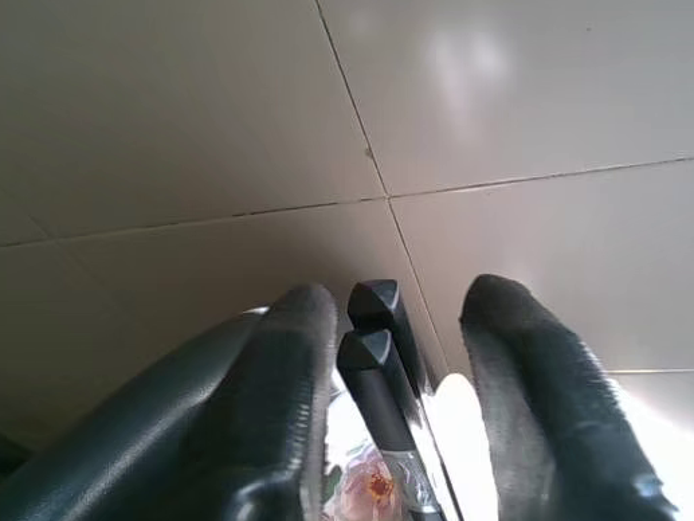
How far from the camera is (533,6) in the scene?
0.213m

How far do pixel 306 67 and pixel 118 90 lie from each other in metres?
0.105

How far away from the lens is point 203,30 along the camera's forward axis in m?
0.248

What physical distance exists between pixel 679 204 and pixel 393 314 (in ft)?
0.816

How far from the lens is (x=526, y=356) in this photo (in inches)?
2.84

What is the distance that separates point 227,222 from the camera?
0.359 m

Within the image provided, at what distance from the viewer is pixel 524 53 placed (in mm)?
230

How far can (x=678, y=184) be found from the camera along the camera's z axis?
27.2cm

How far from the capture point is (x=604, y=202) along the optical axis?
11.38 inches

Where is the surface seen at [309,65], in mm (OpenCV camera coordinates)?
(-17, -91, 253)

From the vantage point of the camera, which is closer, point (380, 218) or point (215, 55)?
point (215, 55)

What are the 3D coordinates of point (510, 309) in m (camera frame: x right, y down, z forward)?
(0.026, 0.008, 0.085)

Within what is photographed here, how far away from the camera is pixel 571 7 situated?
21.1cm

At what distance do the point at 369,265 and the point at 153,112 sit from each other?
0.164 meters

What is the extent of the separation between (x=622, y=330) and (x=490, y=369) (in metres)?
0.349

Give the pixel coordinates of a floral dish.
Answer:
(371, 502)

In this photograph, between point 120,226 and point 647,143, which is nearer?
point 647,143
